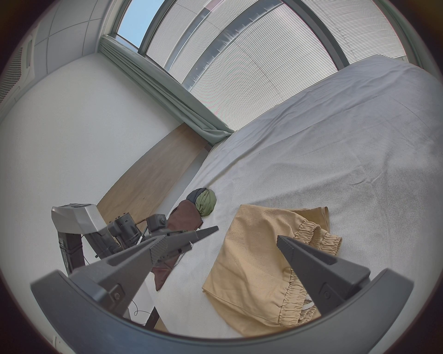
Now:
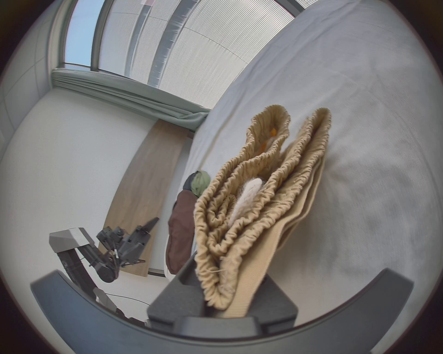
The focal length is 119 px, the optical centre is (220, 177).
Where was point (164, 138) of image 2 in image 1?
[183, 142]
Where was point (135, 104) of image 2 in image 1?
[167, 101]
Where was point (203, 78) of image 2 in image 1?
[237, 101]
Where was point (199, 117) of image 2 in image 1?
[221, 135]
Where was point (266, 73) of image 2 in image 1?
[295, 124]
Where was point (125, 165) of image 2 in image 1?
[139, 154]
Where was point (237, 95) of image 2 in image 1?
[263, 131]
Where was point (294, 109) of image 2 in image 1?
[307, 174]
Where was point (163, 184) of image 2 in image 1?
[167, 185]
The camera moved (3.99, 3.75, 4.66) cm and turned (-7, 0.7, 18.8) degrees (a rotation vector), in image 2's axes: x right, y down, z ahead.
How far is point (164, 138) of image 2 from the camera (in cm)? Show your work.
Same point in image 1: (183, 142)
Lens distortion: too large to triangulate
Estimated depth ≈ 114.9 cm
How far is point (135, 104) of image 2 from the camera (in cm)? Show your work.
Same point in image 1: (167, 101)
Lens distortion: too large to triangulate
Estimated depth ≈ 97.5 cm
